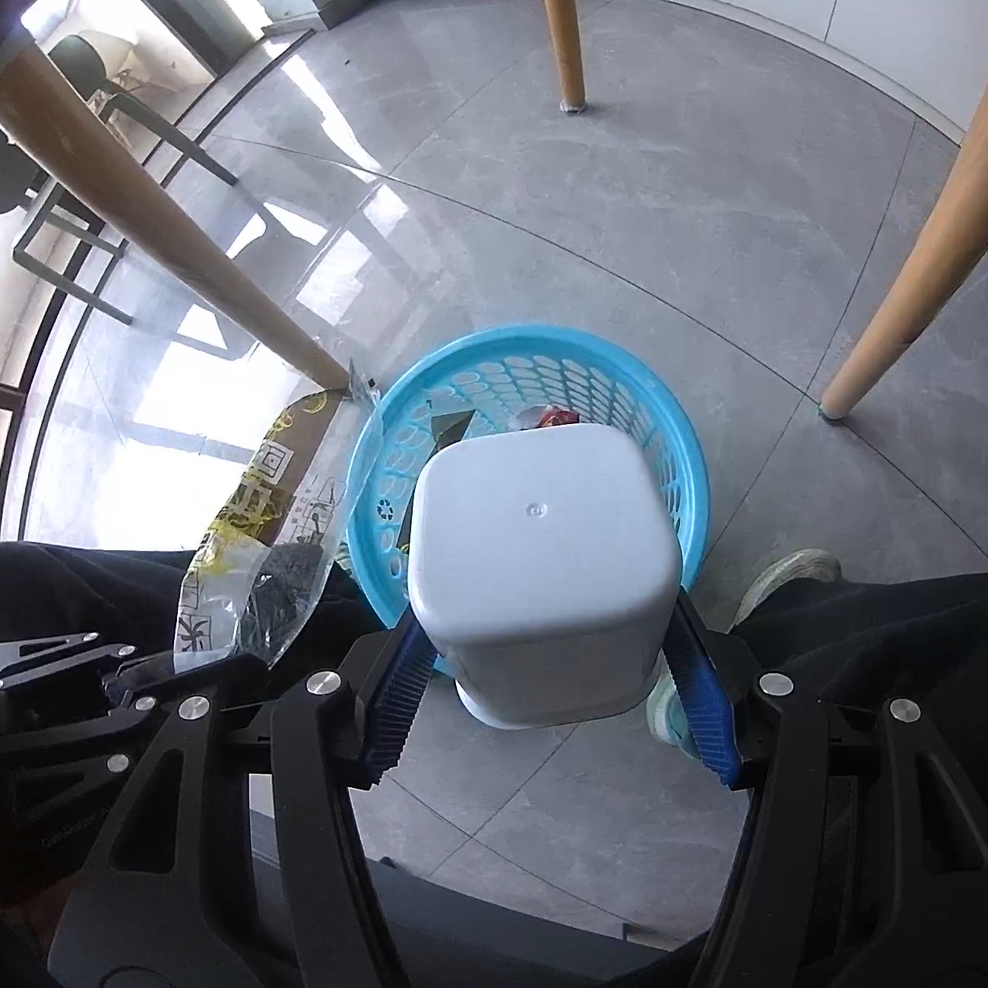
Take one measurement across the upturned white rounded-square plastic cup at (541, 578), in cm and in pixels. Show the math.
Physical span ≈ 5.2 cm
Opposite edges: (409, 594), (682, 561)
Span in pixels = √((682 - 409)² + (594 - 561)²) = 275 px
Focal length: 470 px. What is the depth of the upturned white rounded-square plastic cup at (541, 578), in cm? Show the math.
Distance = focal length · physical span / span in pixels = 470 · 5.2 / 275 = 8.9 cm
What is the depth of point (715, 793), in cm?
49.2
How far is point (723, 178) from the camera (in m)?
0.586
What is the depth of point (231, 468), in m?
0.660
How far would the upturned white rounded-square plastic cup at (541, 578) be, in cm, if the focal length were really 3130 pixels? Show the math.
Distance = focal length · physical span / span in pixels = 3130 · 5.2 / 275 = 59.2 cm
